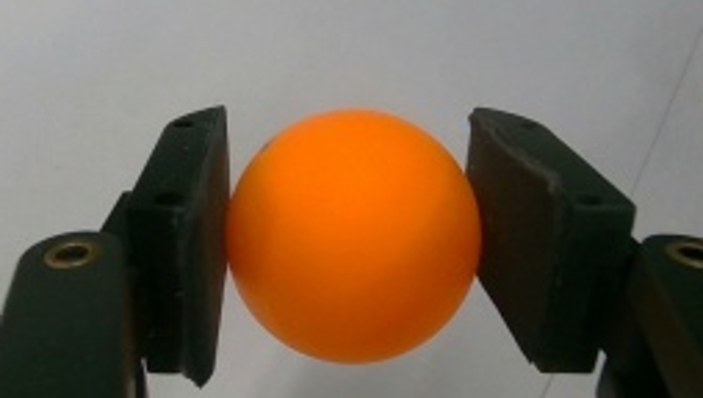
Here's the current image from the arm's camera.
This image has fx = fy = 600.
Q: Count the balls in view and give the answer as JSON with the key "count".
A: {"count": 1}
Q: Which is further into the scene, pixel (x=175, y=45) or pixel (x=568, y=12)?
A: Pixel (x=568, y=12), it's more distant.
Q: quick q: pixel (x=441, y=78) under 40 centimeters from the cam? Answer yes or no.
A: Yes
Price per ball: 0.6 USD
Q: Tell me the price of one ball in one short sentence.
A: One ball costs 0.6 USD.
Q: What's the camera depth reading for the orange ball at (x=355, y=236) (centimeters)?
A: 9.2 centimeters or so.
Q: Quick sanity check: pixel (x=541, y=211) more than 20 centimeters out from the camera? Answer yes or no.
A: No
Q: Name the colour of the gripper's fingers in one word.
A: Black
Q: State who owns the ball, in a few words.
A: Can't tell from the photo.
